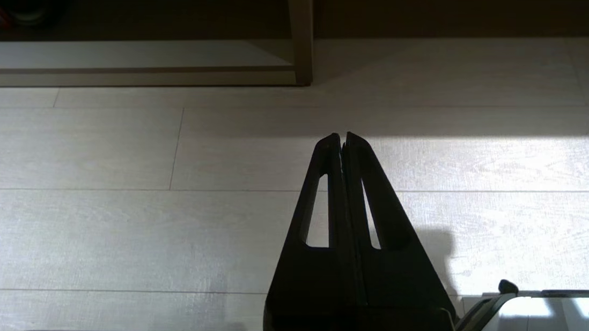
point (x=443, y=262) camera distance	64 cm
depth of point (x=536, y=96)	74 cm
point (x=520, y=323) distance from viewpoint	38 cm
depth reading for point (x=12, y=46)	80 cm
